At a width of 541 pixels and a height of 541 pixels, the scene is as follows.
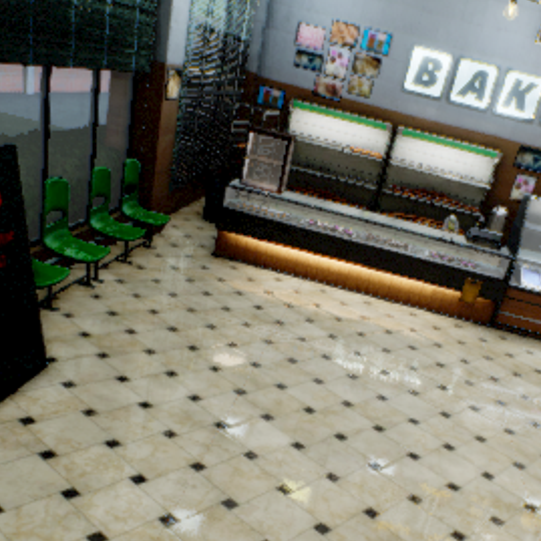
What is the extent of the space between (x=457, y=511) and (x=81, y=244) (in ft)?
15.0

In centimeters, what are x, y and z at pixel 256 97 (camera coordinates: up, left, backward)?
(331, 22, -1398)

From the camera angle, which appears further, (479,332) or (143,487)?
(479,332)

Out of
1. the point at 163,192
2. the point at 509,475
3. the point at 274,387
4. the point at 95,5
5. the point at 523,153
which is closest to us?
the point at 509,475

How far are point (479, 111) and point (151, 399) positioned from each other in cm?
1030

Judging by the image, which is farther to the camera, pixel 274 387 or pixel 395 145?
pixel 395 145

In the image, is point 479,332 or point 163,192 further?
point 163,192

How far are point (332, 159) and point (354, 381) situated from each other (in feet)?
27.2

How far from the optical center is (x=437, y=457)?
5.09 meters

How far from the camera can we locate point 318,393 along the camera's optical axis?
19.1ft

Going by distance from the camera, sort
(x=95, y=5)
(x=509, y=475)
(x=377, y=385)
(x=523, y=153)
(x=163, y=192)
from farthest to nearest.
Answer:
1. (x=523, y=153)
2. (x=163, y=192)
3. (x=95, y=5)
4. (x=377, y=385)
5. (x=509, y=475)

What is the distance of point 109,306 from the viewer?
6.83 metres

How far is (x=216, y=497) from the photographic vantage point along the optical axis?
407 cm

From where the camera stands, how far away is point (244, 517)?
3916mm

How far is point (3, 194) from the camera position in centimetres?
478

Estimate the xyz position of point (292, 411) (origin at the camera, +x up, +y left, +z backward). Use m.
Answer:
(-1.23, -0.20, -5.40)

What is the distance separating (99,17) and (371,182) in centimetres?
769

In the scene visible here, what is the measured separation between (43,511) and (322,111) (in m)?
10.7

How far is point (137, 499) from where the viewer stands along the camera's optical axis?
3.91 metres

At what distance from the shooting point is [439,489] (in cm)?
463

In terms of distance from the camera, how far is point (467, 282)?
860cm

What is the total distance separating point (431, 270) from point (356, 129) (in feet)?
18.5

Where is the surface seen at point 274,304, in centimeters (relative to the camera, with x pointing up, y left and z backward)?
(-46, -7, -789)
